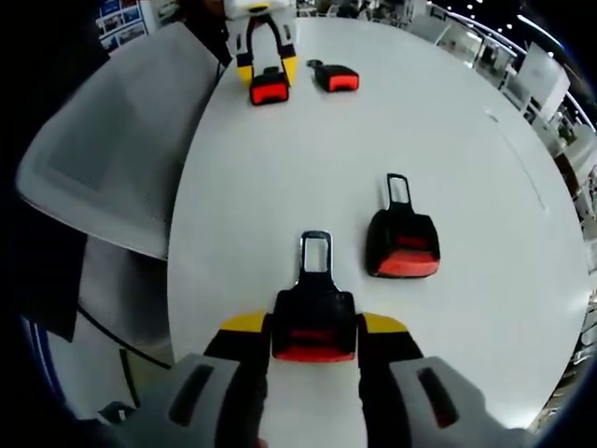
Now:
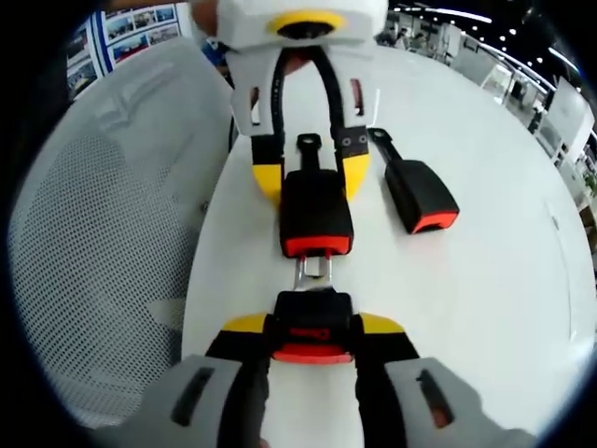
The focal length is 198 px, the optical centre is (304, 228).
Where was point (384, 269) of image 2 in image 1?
[314, 104]
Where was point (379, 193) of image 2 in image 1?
[311, 82]
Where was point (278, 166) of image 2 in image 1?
[250, 67]
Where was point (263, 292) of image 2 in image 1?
[243, 121]
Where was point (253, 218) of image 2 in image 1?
[235, 101]
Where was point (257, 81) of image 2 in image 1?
[240, 31]
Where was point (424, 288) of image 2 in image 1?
[343, 110]
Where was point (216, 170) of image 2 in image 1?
[207, 97]
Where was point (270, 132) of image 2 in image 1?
[246, 51]
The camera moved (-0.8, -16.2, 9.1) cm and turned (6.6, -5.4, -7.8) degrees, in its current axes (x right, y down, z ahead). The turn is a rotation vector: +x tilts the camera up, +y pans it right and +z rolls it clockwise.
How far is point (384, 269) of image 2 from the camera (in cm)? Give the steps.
In image 1: (314, 104)
Lens distortion: too large to triangulate
Estimated depth ≈ 14.1 cm
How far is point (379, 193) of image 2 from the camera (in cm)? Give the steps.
In image 1: (311, 82)
Lens distortion: too large to triangulate
Estimated depth ≈ 17.7 cm
